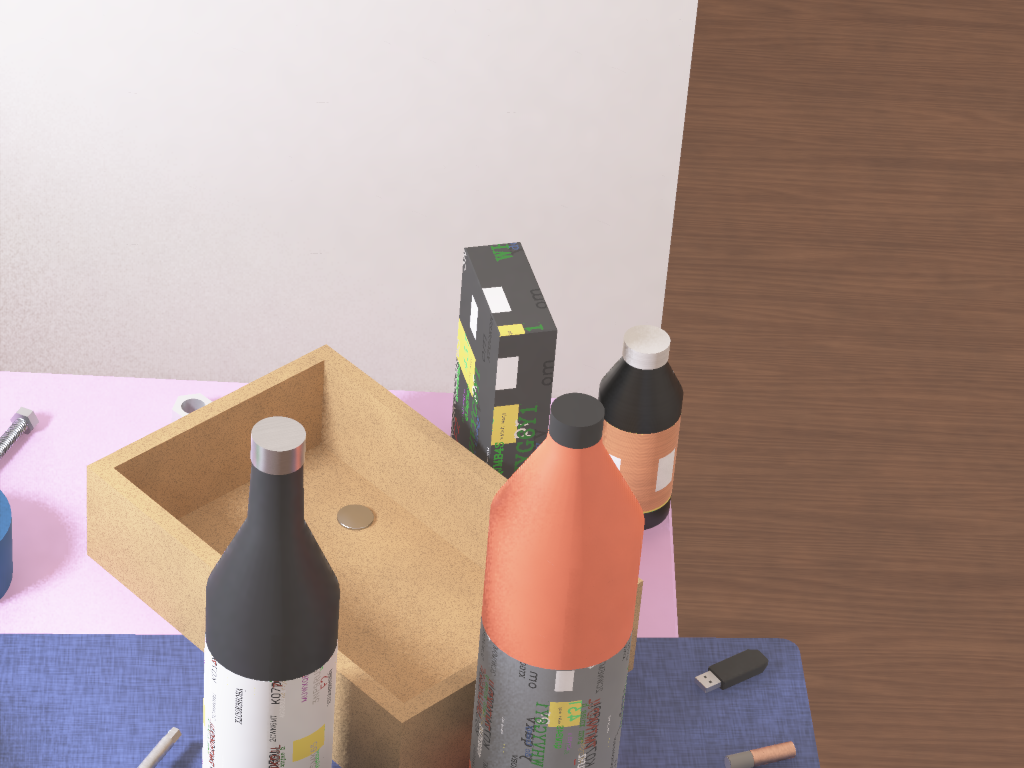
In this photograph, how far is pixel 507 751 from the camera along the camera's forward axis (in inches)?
87.90

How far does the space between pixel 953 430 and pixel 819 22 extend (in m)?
0.731

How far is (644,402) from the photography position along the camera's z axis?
8.053 ft

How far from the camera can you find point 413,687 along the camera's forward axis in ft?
7.819

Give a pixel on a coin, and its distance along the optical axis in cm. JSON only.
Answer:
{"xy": [355, 517], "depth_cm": 250.2}

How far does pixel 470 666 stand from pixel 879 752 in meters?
1.218

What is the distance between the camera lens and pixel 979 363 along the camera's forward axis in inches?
153.64

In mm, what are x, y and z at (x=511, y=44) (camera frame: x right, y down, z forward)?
(0, -236, 2661)

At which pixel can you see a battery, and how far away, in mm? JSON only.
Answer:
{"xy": [761, 756], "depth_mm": 2347}

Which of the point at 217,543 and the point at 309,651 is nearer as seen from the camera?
the point at 309,651

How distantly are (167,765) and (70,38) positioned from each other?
23.10 inches

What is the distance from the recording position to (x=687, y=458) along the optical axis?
12.317 feet

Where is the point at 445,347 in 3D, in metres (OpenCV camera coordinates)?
(-0.049, -0.027, 2.829)

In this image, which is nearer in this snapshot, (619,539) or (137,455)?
(619,539)

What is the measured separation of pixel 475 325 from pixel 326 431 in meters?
0.153

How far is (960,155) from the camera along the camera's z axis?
13.742 feet

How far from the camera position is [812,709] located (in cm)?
348.7

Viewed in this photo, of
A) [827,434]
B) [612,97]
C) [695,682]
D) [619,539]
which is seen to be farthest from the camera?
[827,434]

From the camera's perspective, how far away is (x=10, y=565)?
7.972 feet
